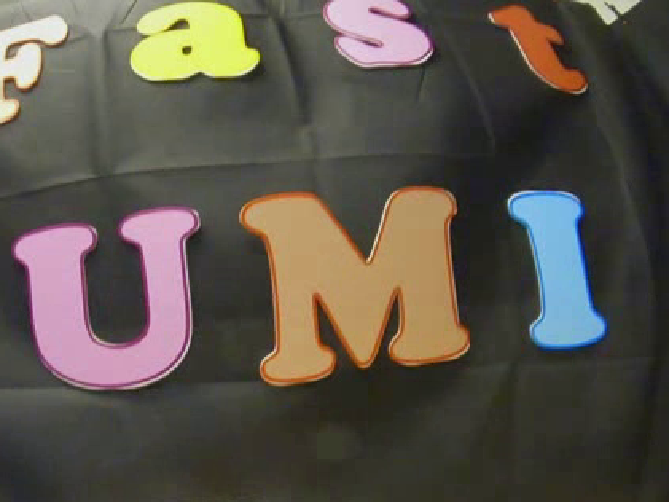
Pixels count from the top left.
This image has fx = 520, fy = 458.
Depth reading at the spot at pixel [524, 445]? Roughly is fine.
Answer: Approximately 75 cm
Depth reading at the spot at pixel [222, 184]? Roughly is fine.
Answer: Approximately 74 cm
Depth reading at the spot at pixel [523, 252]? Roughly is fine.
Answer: Approximately 80 cm
